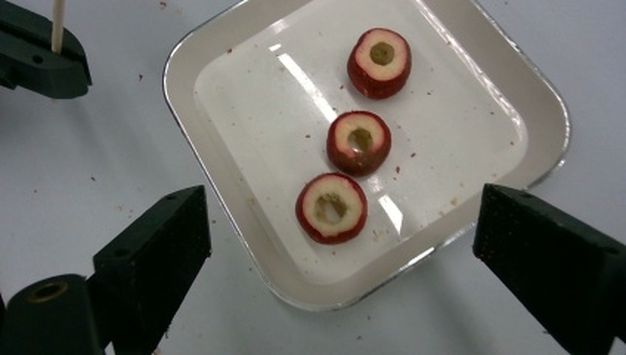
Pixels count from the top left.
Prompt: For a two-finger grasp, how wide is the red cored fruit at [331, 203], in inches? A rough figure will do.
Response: 1 in

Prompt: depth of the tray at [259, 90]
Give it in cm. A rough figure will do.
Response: 17 cm

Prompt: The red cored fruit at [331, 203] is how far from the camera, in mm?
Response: 137 mm

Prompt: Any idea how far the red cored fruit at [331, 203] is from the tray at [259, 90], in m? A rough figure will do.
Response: 0.07 m

